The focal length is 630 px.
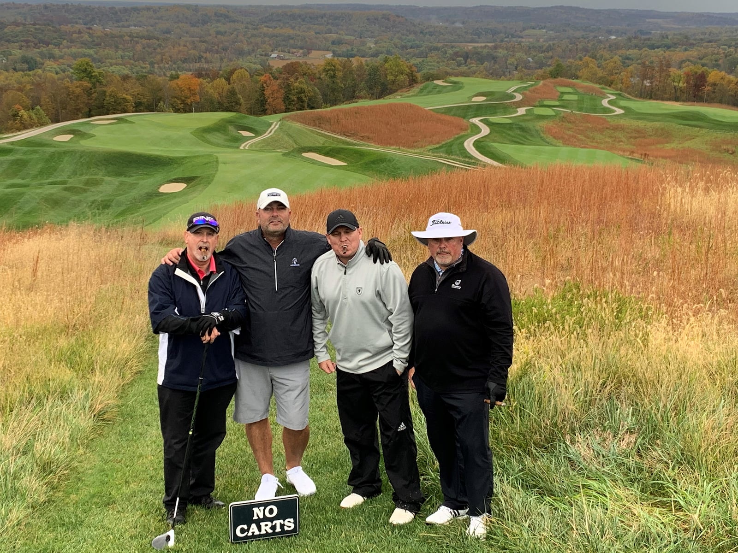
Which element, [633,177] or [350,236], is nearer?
[350,236]

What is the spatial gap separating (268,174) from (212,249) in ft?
69.0

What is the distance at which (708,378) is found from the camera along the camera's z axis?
17.9ft

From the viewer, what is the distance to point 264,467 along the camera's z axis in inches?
196

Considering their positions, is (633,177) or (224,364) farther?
(633,177)

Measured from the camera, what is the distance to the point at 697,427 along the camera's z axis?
4570 millimetres

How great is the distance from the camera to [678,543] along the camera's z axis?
3604 millimetres

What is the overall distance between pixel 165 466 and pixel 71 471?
140cm

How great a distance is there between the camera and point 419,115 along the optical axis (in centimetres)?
5578

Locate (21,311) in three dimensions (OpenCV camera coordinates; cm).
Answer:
(-445, 45, 807)

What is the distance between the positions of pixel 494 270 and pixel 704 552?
6.58 ft

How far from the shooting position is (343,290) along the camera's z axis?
4371mm

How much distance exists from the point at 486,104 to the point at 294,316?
68325mm

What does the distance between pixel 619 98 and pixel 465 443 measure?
8239cm

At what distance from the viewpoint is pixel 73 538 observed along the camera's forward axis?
4426 mm

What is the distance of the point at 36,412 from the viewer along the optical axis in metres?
6.17

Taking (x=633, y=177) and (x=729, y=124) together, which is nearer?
(x=633, y=177)

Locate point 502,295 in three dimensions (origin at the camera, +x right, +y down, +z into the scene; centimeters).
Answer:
(82, 11, 386)

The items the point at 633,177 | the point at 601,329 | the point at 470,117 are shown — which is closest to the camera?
the point at 601,329

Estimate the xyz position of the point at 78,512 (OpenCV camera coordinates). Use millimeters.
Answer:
(-2212, 1797, 4793)

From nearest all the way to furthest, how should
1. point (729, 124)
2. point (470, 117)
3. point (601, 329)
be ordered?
1. point (601, 329)
2. point (729, 124)
3. point (470, 117)

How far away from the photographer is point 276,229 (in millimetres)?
4520

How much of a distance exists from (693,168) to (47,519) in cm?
1723
